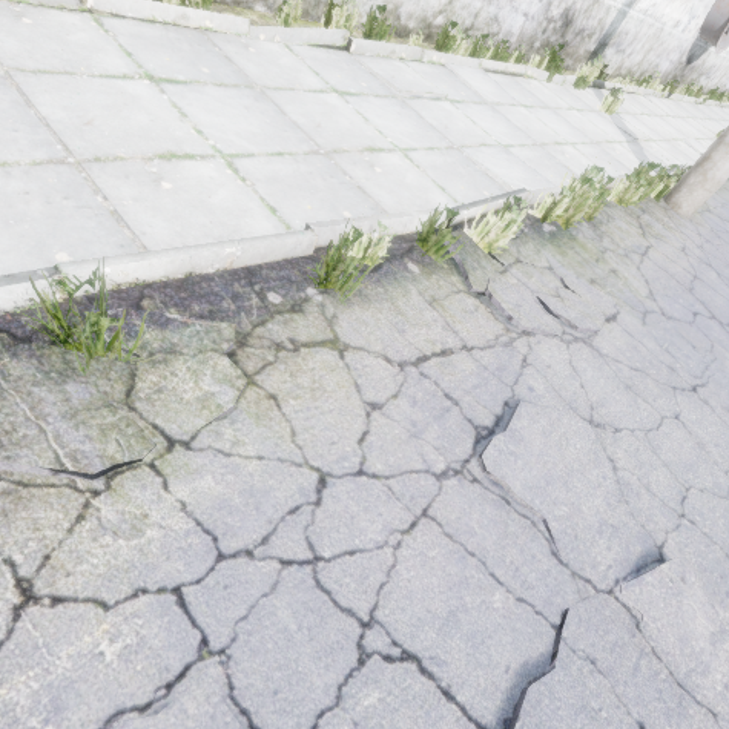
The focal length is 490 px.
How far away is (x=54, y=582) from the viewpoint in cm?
160

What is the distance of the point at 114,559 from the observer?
1.71 m

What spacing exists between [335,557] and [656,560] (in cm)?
192

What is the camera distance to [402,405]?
2738 mm

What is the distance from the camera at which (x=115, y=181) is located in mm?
3077

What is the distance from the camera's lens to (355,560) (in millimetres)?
2033

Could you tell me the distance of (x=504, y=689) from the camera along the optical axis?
74.6 inches

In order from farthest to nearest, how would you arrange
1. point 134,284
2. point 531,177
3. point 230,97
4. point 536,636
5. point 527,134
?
point 527,134 > point 531,177 > point 230,97 > point 134,284 > point 536,636

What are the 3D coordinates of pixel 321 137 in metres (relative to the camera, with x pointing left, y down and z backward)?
(0.38, -2.00, -4.54)

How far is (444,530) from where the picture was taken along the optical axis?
2.30 meters

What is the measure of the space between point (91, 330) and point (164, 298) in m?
0.58

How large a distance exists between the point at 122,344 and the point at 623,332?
3984 millimetres

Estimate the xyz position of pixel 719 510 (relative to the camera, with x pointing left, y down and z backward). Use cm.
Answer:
(-239, 99, -319)

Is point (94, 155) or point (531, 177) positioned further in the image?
point (531, 177)

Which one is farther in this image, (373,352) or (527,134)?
(527,134)

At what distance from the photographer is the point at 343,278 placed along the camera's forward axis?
3.08 meters

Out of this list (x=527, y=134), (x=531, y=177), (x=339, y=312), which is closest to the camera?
(x=339, y=312)

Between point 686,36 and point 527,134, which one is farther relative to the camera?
point 686,36

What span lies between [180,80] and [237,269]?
2.27 metres

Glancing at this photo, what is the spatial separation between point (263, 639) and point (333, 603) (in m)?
0.30

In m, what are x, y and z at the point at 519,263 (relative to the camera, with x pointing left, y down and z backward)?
(-1.39, -0.89, -4.43)

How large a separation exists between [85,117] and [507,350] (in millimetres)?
3223

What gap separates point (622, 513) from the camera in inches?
111
